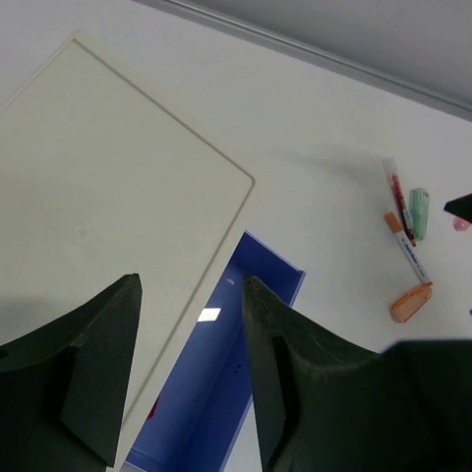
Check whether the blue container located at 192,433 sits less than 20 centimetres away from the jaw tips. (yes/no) no
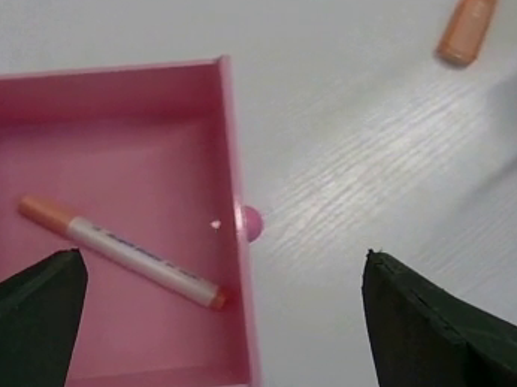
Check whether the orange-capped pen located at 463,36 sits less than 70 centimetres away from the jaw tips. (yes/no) yes
